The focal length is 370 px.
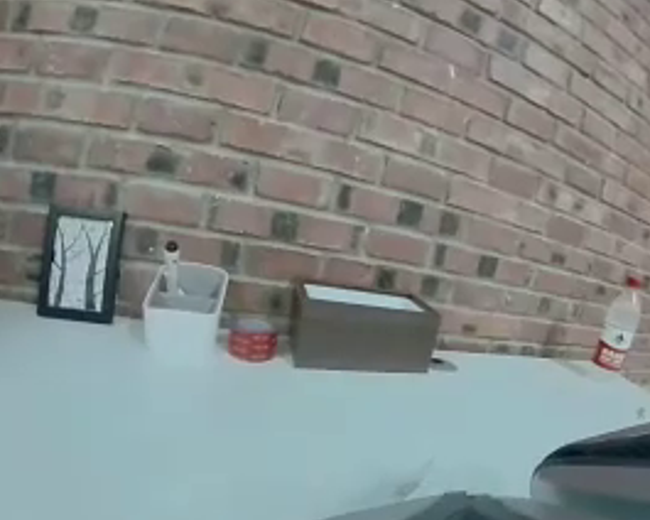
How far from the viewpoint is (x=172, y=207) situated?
1.819ft

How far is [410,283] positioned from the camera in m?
0.628

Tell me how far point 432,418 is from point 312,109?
0.461m

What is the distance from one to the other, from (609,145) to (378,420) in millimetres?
741

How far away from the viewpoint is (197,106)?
1.751ft

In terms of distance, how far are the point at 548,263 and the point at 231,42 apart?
2.226ft

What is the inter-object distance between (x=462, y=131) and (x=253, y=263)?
39.8 cm

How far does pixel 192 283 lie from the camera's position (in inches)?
22.17

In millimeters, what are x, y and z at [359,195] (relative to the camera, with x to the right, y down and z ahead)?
(51, -102, 589)

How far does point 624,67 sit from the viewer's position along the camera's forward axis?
602mm

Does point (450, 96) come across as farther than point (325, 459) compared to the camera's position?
Yes

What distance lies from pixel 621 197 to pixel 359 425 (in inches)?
30.21

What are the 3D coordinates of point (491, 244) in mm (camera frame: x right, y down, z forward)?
(301, -36, 637)

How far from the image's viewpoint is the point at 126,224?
54.8 cm

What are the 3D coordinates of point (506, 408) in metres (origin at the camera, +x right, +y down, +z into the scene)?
(0.240, 0.205, 0.437)

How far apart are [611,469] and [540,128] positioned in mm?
699

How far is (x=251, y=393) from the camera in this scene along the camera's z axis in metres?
0.413

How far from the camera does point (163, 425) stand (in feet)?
1.100

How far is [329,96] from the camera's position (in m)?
0.555

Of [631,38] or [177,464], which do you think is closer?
[177,464]

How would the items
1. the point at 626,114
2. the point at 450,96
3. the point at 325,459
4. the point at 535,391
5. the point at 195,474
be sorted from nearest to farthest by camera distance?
the point at 195,474 → the point at 325,459 → the point at 535,391 → the point at 450,96 → the point at 626,114

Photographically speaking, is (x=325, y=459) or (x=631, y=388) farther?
(x=631, y=388)

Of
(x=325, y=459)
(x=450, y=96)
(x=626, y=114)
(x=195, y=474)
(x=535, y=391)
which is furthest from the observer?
(x=626, y=114)
